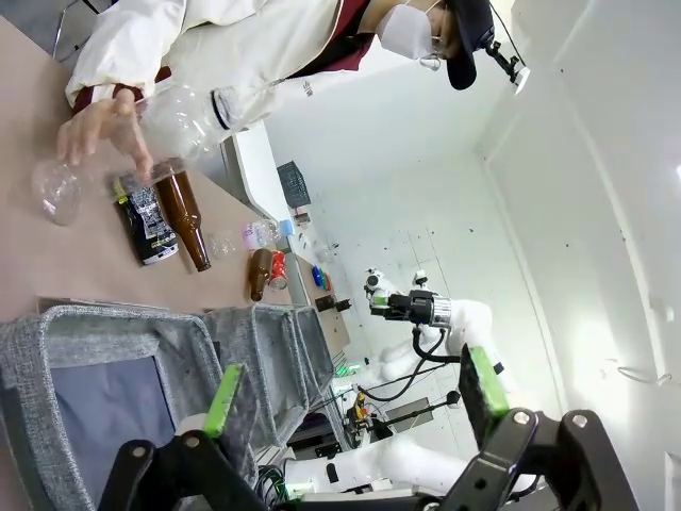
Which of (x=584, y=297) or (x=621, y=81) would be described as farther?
(x=584, y=297)

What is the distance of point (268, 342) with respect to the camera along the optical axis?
2.633 feet

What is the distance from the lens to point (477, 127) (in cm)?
382.9

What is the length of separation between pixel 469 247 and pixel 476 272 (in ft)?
0.906

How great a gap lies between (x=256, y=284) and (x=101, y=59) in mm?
625

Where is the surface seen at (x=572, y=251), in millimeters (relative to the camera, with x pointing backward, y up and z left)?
(-2912, 82, -1996)

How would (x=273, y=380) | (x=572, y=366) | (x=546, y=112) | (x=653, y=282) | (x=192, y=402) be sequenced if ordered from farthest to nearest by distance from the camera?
(x=572, y=366)
(x=546, y=112)
(x=653, y=282)
(x=273, y=380)
(x=192, y=402)

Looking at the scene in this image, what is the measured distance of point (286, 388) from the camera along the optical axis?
2.588 ft

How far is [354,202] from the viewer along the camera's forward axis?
4.277 metres

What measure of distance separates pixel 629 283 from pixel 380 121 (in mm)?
2574

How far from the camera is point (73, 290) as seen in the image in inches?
13.32

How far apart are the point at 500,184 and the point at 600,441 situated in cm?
434.6

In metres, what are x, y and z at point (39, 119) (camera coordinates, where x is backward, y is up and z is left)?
(-0.324, 0.162, 0.345)

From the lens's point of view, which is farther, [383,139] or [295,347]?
[383,139]

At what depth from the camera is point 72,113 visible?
0.385m

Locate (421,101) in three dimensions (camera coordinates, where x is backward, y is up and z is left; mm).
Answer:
(-3292, 1465, -744)

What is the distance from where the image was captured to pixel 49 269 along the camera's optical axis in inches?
12.10

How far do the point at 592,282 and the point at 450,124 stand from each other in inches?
82.09

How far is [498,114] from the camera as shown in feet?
11.552

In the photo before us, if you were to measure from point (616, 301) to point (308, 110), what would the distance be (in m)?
2.966

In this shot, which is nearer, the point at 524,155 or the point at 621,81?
the point at 621,81

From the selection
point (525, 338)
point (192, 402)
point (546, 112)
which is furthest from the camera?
point (525, 338)

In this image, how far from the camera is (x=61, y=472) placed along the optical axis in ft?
0.587
